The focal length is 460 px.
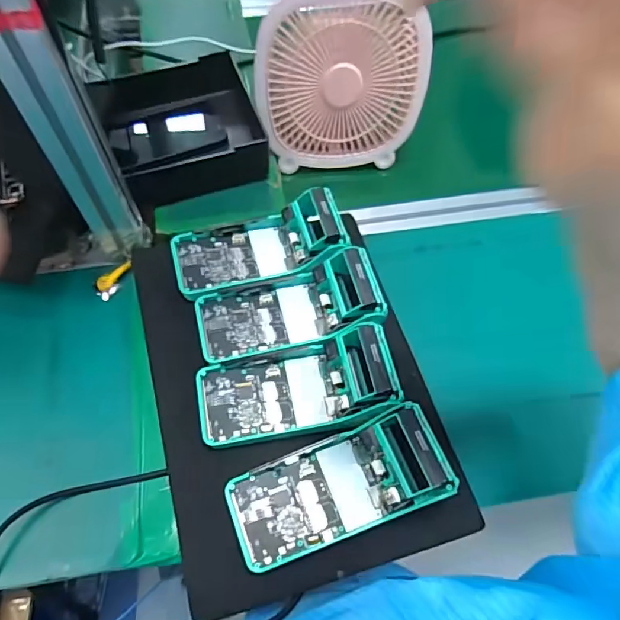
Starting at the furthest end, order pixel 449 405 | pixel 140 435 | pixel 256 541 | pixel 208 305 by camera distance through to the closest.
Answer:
pixel 449 405
pixel 208 305
pixel 140 435
pixel 256 541

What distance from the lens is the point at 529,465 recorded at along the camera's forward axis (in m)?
0.434

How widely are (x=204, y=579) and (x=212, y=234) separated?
32.6 cm

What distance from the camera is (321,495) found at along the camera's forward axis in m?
0.375

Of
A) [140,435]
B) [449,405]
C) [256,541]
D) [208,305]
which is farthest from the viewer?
[449,405]

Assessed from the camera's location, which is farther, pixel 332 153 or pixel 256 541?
pixel 332 153

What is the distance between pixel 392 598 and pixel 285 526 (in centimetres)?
13.2

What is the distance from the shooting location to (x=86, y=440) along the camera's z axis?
406 millimetres

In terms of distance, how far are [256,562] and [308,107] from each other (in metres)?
0.466

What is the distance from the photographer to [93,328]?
45.7 cm

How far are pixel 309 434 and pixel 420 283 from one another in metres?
0.221

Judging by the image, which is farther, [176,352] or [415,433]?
[176,352]

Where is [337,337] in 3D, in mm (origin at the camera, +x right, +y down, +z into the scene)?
(25, 25, 420)

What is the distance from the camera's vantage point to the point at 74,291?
479 mm

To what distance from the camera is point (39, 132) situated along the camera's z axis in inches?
13.64

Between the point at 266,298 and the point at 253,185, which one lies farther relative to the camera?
the point at 253,185

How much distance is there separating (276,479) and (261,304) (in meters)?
0.168

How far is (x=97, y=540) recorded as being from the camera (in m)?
0.372

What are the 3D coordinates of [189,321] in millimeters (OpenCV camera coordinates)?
(-116, 11, 435)

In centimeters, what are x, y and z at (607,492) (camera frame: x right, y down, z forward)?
(17.0, 10.5, 26.6)

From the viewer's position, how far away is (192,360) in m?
0.419

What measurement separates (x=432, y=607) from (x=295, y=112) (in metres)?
0.488

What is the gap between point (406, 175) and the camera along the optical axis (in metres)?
0.590
